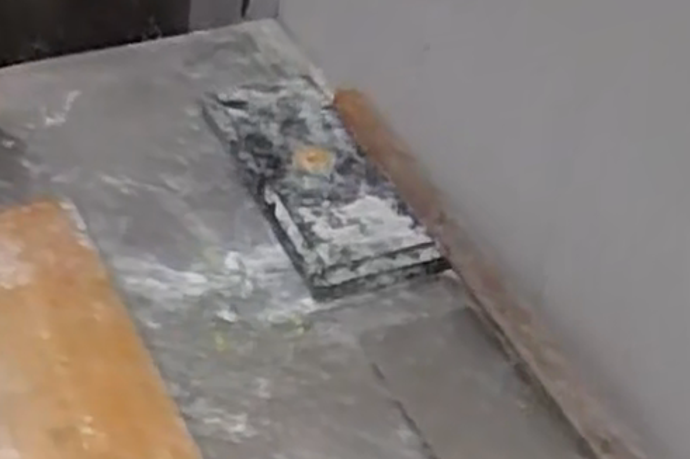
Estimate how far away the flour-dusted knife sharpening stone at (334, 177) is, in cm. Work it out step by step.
Edge pixels: (248, 85), (386, 285)
Real span ≈ 22.7 cm
Span in the image = √((386 − 248)² + (285 − 85)²) = 243 px
Focal length ≈ 1050 px
Depth = focal length × real span ÷ span in the image = 1050 × 22.7 ÷ 243 = 98.1 cm
